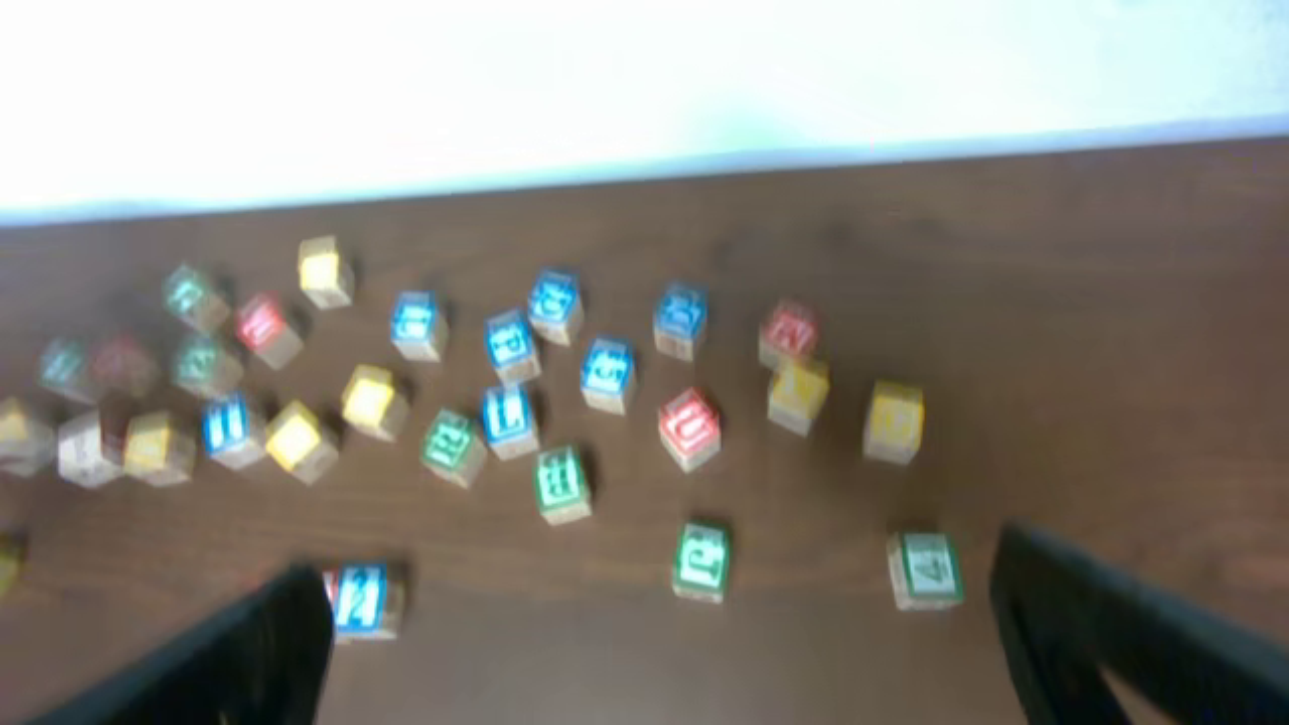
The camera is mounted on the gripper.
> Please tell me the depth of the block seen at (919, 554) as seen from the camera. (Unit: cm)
37.4 centimeters
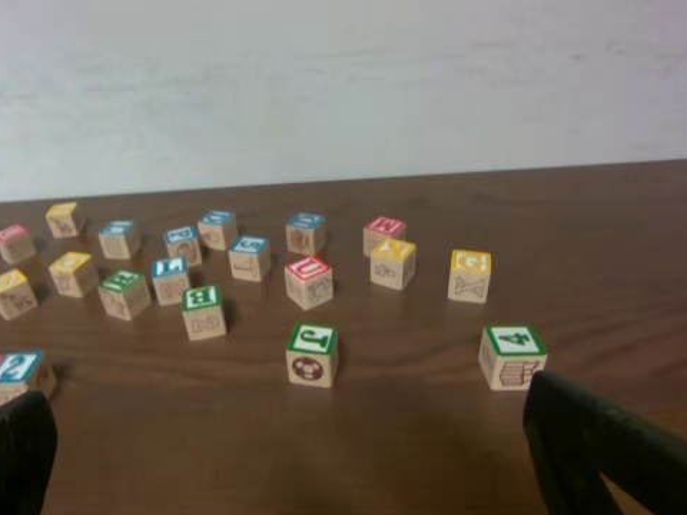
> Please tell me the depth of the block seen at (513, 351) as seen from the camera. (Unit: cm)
28.8 centimeters
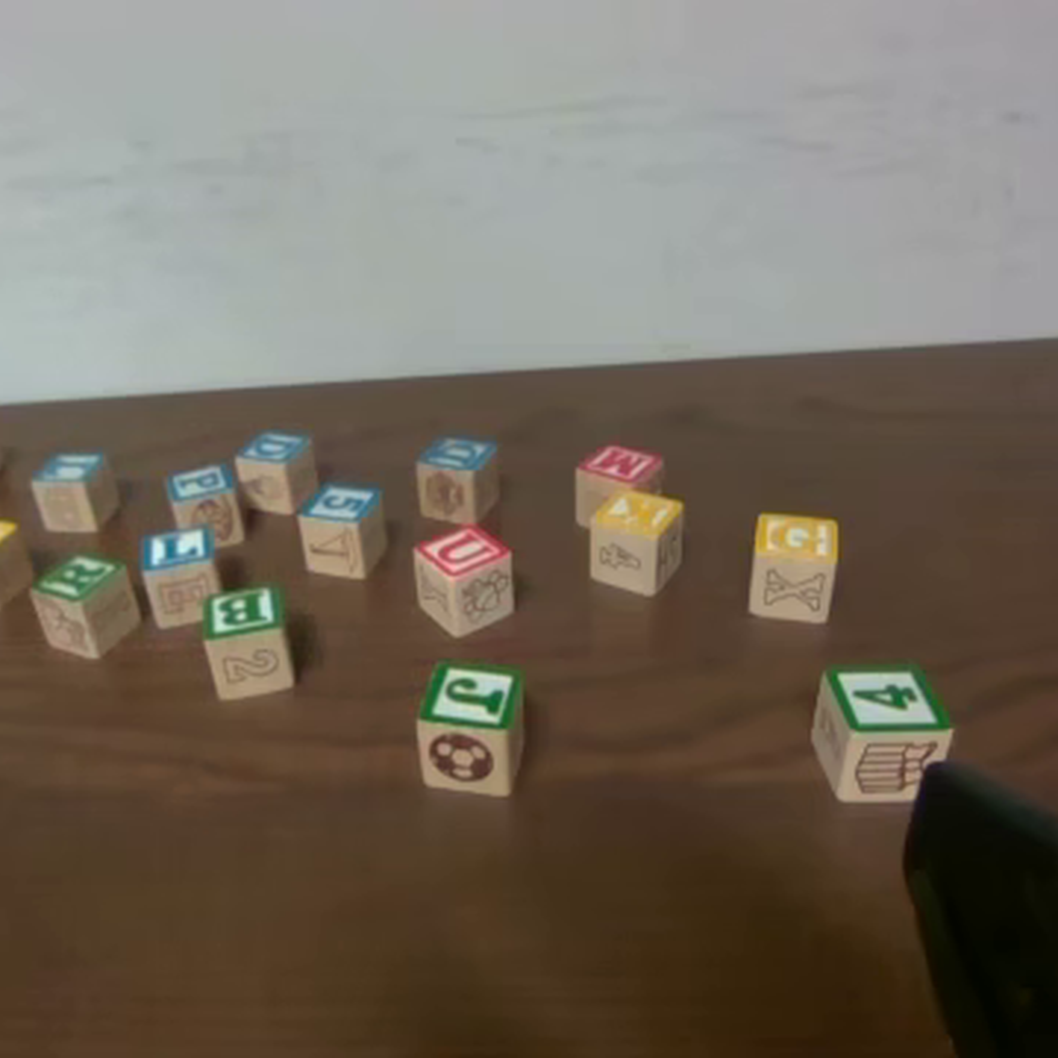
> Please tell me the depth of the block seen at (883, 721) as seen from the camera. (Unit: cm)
28.8 centimeters
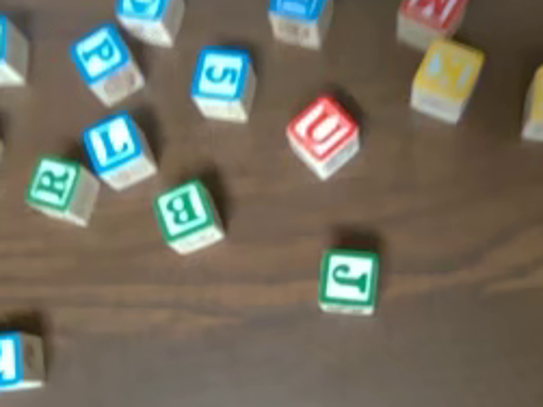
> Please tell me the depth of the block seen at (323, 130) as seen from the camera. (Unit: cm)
39.6 centimeters
